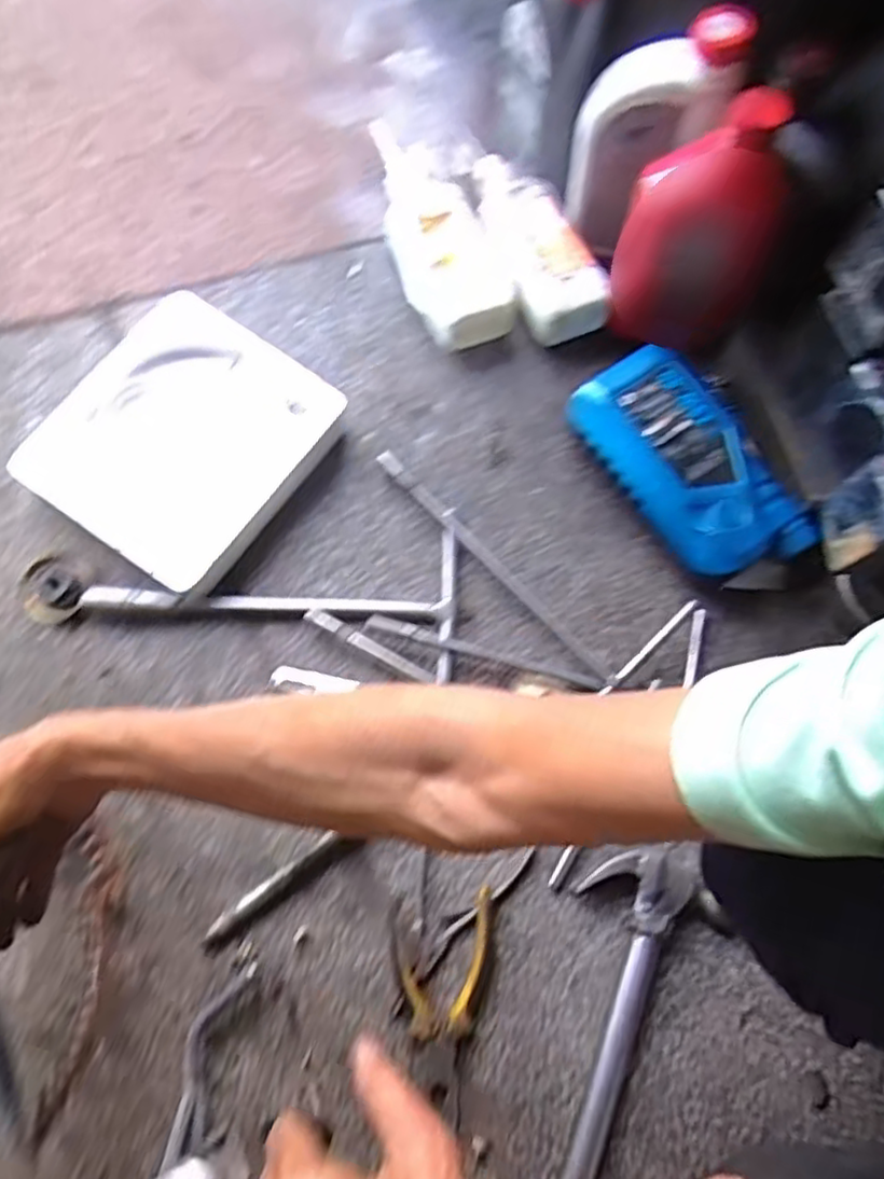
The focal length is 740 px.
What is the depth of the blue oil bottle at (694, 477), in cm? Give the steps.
Edge pixels: (621, 359), (783, 561)
True span: about 23.7 cm
Span in pixels = sqrt((783 - 621)^2 + (561 - 359)^2) = 259 px
Distance = focal length * true span / span in pixels = 740 * 23.7 / 259 = 67.7 cm
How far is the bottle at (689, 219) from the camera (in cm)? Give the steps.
Edge pixels: (759, 87), (675, 351)
True span: about 24.0 cm
Span in pixels = sqrt((759 - 675)^2 + (351 - 87)^2) = 277 px
Distance = focal length * true span / span in pixels = 740 * 24.0 / 277 = 64.1 cm
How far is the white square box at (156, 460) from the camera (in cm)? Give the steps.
Edge pixels: (264, 340), (96, 540)
True span: about 24.1 cm
Span in pixels = sqrt((264 - 96)^2 + (540 - 340)^2) = 261 px
Distance = focal length * true span / span in pixels = 740 * 24.1 / 261 = 68.3 cm
